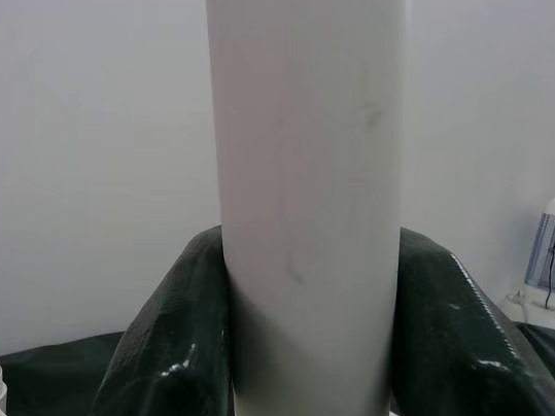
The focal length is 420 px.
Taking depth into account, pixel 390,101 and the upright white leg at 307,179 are 18 millimetres apart.
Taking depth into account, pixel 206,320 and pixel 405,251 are 36 millimetres apart.
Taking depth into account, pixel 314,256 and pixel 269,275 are 8 millimetres apart.
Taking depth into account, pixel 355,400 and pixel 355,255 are 26 millimetres apart.
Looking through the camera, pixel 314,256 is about 63 millimetres away.
